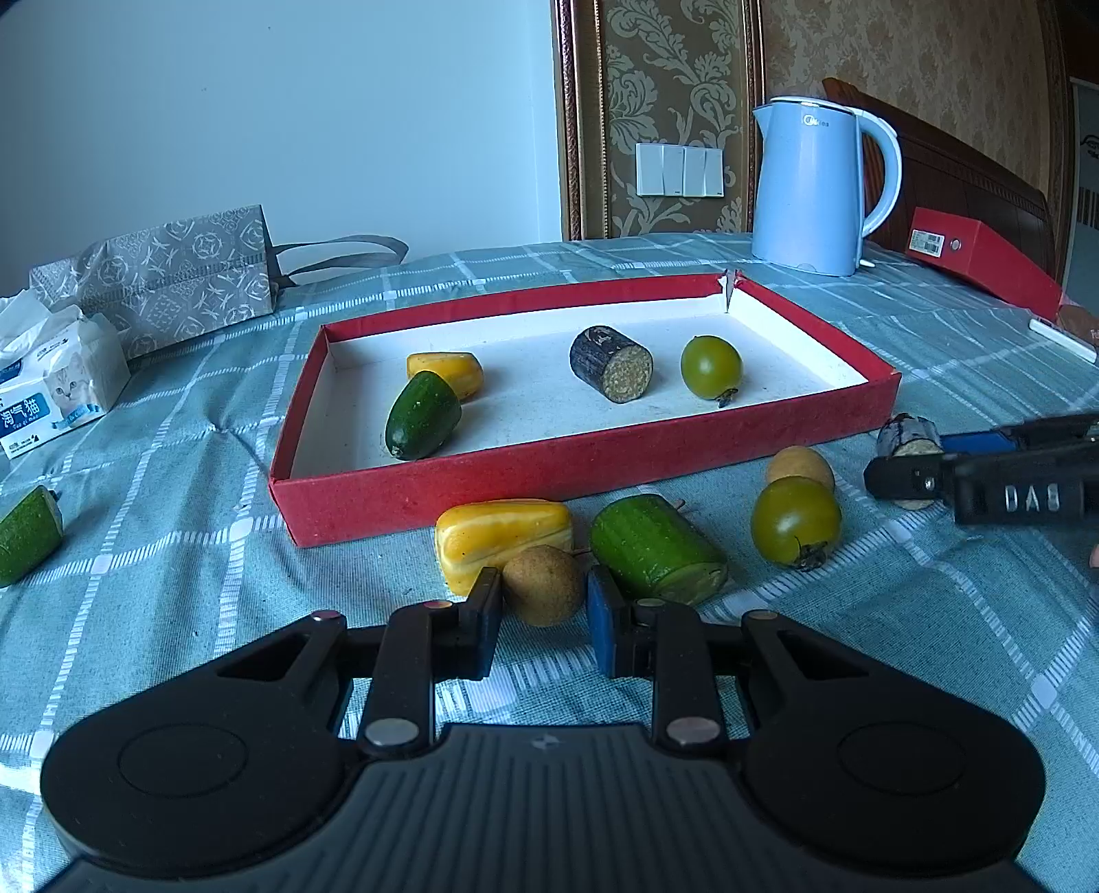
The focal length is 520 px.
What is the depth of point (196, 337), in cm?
43.1
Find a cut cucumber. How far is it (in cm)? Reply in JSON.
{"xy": [652, 549], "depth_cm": 14.9}
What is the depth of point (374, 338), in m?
0.330
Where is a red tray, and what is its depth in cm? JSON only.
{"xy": [549, 475], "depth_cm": 19.9}
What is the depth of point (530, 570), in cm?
14.1
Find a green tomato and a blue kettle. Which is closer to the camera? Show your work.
Green tomato: pixel (710, 367), depth ≈ 26.4 cm
Blue kettle: pixel (812, 185), depth ≈ 50.7 cm
Compare the depths: 26.4 < 50.7
Answer: green tomato
